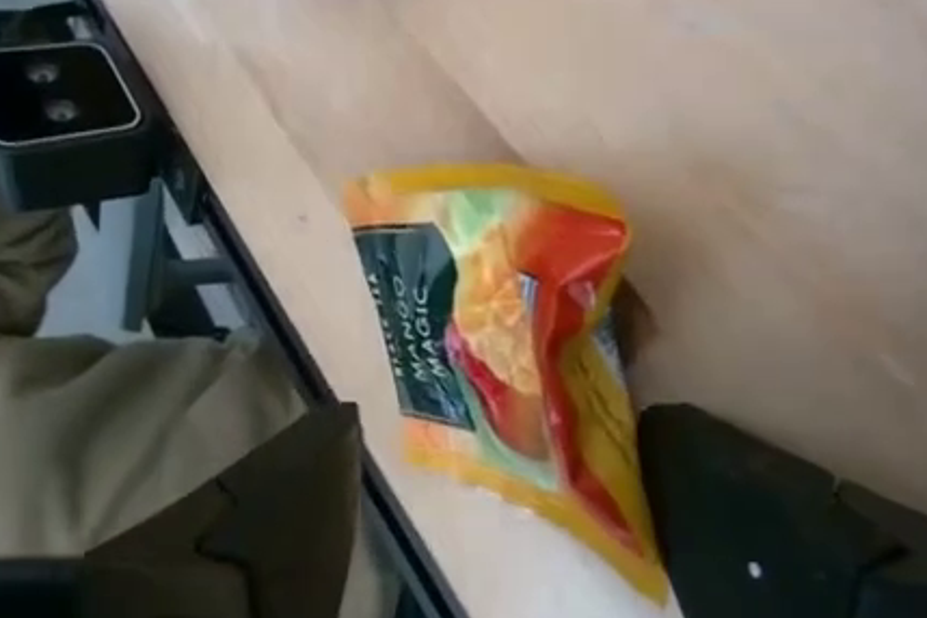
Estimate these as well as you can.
[request] How does the arm need to move the fingertips, in the gripper frame, to reach the orange-yellow tea sachet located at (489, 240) in inches?
[reply] 0.1 left, 1.2 up and 0.1 back
